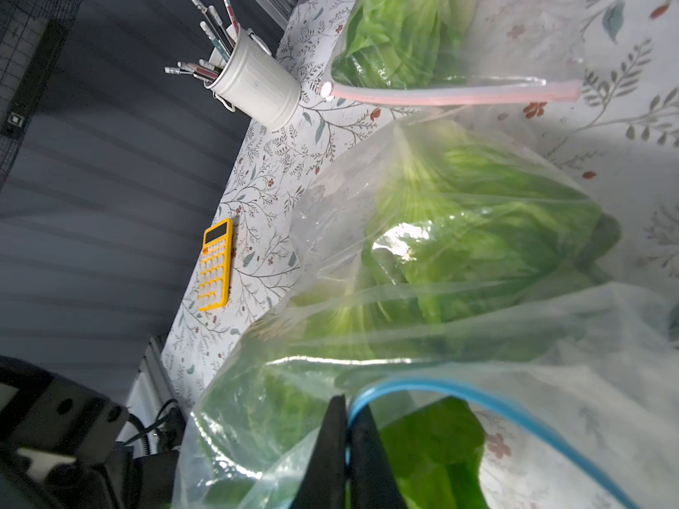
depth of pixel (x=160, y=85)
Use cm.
About 52.7 centimetres
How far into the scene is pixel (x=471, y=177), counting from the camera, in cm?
About 15.6 centimetres
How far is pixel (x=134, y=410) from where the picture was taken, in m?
About 0.593 metres
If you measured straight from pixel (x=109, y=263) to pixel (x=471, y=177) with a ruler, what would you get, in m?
About 0.643 metres
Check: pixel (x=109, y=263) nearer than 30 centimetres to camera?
No
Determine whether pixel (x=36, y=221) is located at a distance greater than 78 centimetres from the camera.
No
